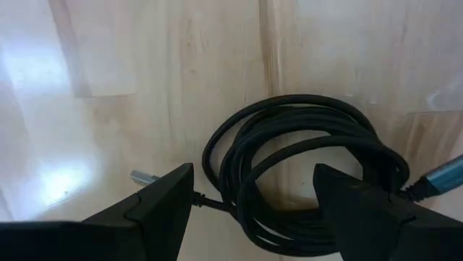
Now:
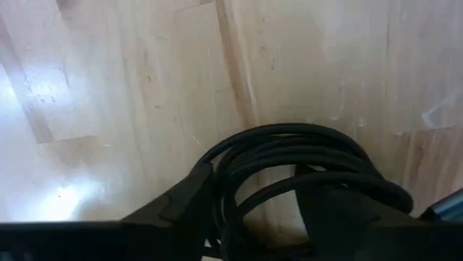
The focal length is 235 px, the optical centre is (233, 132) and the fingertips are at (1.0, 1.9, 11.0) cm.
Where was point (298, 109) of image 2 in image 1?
[319, 84]
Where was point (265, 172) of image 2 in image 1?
[283, 135]
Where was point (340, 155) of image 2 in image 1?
[349, 125]
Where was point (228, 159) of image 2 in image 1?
[250, 123]
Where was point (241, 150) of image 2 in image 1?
[263, 116]
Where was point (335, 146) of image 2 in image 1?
[346, 118]
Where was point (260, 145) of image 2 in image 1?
[281, 113]
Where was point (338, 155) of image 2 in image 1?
[347, 125]
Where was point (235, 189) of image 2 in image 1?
[252, 153]
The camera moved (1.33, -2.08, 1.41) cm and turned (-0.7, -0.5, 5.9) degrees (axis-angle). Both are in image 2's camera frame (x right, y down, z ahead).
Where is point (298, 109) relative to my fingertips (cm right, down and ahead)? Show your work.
Match in image 1: (319, 84)
Lens distortion: small
Without the rotation = (319, 84) rotated by (0.7, 0.5, -5.9) degrees = (316, 72)
Shift in y = 72 - 109 = -37 px
Pixels from centre = 72 - 132 = -60 px
Depth = (focal length * move down - pixels from centre * move ahead) / shift = (235 * (-2.08) - (-60) * 1.41) / (-37) = (-488.8 - (-84.6)) / (-37) = -404.2 / (-37) = 10.9 cm
Right of the camera = (x - centre x) * depth / focal length = (298 - 233) * 10.9 / 235 = 3.0 cm
Down from the camera = (y - centre y) * depth / focal length = (109 - 132) * 10.9 / 235 = -1.1 cm
Offset = (right, down, depth) - fingertips = (3.0, -1.1, 10.9) - (1.0, 1.9, 11.0) = (2.0, -3.0, -0.1) cm
Between the fingers? no
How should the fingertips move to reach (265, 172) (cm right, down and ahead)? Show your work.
Match in image 1: (283, 135)
Lens distortion: small
Without the rotation = (283, 135) rotated by (0.7, 0.5, -5.9) degrees = (285, 127)
Shift in y = 127 - 172 = -45 px
Pixels from centre = 127 - 132 = -5 px
Depth = (focal length * move down - pixels from centre * move ahead) / shift = (235 * (-2.08) - (-5) * 1.41) / (-45) = (-488.8 - (-7.05)) / (-45) = -481.75 / (-45) = 10.7 cm
Right of the camera = (x - centre x) * depth / focal length = (265 - 233) * 10.7 / 235 = 1.5 cm
Down from the camera = (y - centre y) * depth / focal length = (172 - 132) * 10.7 / 235 = 1.8 cm
Offset = (right, down, depth) - fingertips = (1.5, 1.8, 10.7) - (1.0, 1.9, 11.0) = (0.5, -0.1, -0.3) cm
Between the fingers? yes
